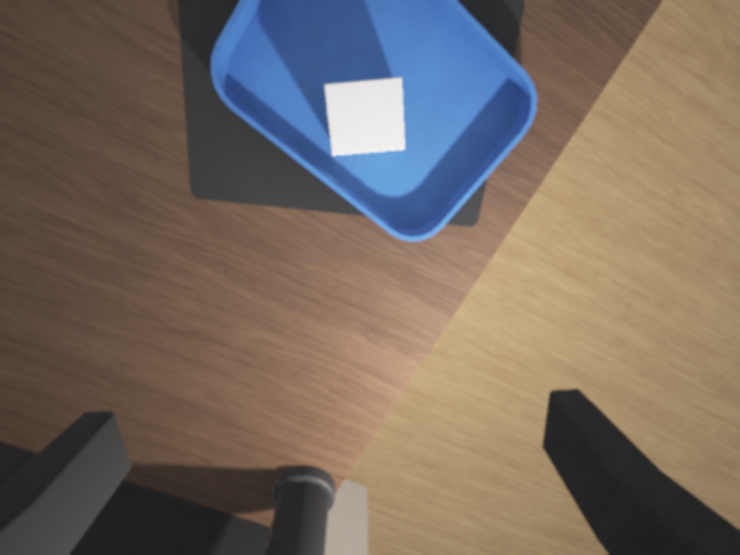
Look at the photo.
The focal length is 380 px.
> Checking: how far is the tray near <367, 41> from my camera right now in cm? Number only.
35.5
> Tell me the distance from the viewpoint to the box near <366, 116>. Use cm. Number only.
31.9
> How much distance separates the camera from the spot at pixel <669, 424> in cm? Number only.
175.3
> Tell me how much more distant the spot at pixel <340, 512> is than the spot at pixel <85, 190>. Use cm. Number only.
127.7
